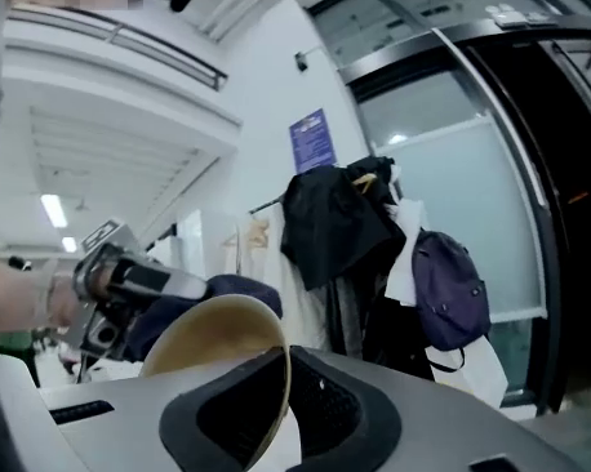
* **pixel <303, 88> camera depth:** 133.7 cm
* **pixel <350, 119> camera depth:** 110.4 cm
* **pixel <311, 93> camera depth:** 129.0 cm
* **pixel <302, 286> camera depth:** 86.5 cm
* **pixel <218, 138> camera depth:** 159.5 cm
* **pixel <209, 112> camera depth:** 154.9 cm
